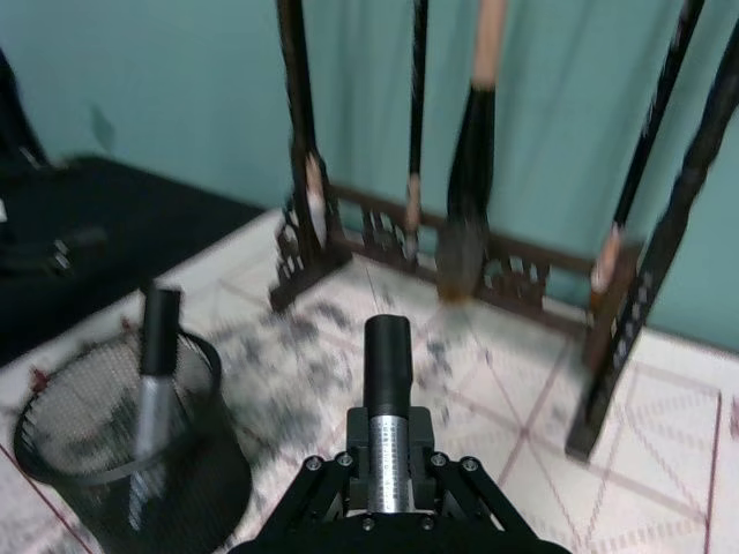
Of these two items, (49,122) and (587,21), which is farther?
(49,122)

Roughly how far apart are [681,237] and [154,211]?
53.9cm

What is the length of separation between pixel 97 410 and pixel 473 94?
0.889ft

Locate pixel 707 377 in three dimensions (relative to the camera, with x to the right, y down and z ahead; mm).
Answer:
(238, 70, 314)

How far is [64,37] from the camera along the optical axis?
2.005 feet

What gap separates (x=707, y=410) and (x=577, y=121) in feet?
0.700

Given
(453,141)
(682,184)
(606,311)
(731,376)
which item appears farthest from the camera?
(453,141)

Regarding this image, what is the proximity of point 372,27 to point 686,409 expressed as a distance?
368 mm

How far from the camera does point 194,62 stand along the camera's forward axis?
512mm

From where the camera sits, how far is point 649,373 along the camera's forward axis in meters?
0.322

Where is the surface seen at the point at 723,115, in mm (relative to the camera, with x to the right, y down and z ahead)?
(149, -68, 188)

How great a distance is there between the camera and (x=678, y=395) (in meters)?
0.304

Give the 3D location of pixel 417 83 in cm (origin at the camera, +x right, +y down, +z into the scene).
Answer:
(2.8, -10.8, 25.3)

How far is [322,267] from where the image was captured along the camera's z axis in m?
0.418

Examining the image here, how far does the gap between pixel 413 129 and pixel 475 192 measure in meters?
0.054

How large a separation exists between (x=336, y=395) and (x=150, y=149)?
50.8 cm

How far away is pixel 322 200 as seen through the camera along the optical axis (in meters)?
0.350

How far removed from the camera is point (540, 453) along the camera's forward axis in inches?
10.89

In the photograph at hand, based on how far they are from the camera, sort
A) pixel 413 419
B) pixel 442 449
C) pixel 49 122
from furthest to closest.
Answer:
1. pixel 49 122
2. pixel 442 449
3. pixel 413 419

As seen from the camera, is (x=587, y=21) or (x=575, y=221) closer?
(x=587, y=21)

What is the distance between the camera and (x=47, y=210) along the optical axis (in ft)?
1.870

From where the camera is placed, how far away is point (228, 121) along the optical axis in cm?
53.1

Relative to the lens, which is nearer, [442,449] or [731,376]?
[442,449]
